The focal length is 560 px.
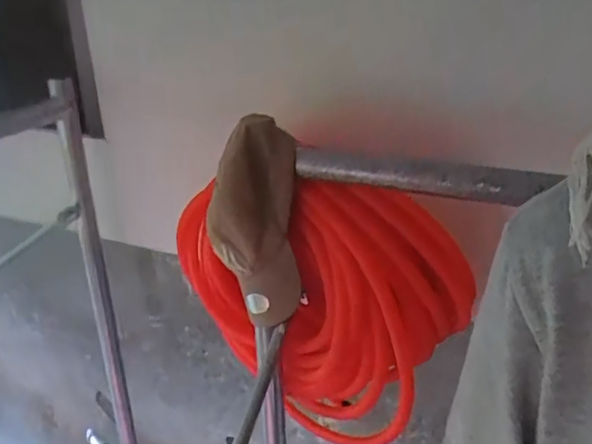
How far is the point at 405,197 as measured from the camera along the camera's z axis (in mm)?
696

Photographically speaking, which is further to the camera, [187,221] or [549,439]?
[187,221]

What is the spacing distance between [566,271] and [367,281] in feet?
1.80

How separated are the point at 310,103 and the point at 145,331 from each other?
1.34 m

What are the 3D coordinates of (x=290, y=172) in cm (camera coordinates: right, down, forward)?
(-0.8, -7.6, 85.0)

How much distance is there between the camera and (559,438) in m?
0.24

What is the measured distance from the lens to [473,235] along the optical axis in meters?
0.77

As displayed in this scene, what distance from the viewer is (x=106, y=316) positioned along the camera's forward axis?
3.817 feet

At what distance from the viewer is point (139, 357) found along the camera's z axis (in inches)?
77.89

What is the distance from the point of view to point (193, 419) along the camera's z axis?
217.8cm

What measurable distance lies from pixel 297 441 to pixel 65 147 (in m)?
1.24

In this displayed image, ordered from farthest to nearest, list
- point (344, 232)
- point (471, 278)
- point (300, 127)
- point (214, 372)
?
point (214, 372) → point (300, 127) → point (471, 278) → point (344, 232)

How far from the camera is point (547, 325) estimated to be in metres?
0.24

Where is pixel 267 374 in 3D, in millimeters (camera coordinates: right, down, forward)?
(-41, 221, 807)

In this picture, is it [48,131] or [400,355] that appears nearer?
[400,355]

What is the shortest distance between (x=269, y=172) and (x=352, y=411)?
426 millimetres

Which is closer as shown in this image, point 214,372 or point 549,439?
point 549,439

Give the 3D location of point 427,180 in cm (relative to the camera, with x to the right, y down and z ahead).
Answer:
(16.1, -5.1, 68.6)

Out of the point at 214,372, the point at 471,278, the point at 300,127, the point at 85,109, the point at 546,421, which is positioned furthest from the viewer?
the point at 214,372

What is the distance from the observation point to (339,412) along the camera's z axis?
37.00 inches

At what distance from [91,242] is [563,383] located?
997 millimetres

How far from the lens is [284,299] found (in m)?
0.83

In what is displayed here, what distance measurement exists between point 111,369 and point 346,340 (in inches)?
25.86
